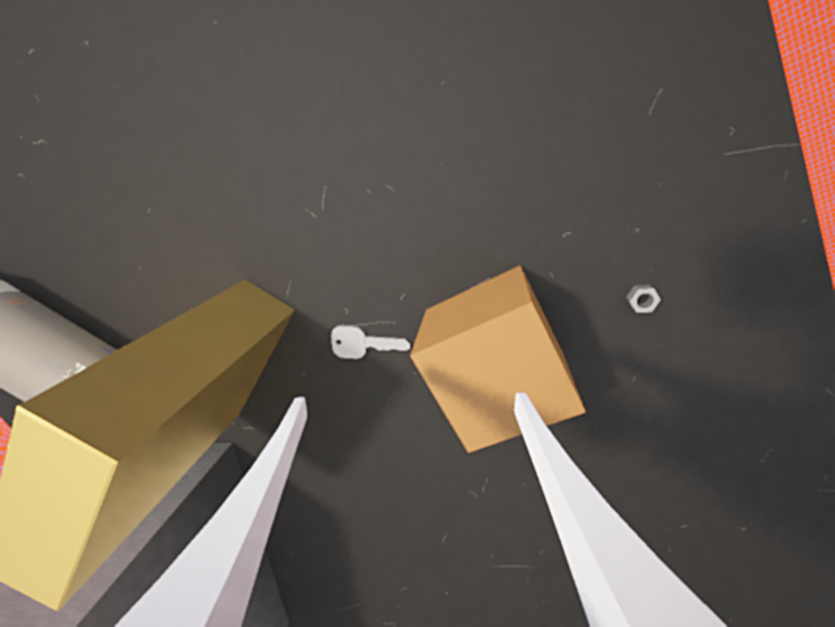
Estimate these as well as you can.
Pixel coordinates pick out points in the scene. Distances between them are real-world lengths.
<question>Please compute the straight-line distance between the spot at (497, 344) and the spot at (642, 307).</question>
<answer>9.4 cm</answer>
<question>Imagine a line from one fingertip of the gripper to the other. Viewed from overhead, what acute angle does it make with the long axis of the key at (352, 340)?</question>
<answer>1°</answer>
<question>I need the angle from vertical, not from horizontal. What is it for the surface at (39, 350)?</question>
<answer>35°</answer>
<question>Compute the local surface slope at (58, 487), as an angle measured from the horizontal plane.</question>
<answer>0°</answer>
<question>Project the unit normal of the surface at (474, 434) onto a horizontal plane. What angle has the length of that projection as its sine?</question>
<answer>0°</answer>
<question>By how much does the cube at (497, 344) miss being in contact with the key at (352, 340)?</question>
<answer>1.9 cm</answer>
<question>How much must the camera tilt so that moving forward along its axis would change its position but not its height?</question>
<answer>67°</answer>
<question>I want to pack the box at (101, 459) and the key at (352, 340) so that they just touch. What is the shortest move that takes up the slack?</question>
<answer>2.7 cm</answer>
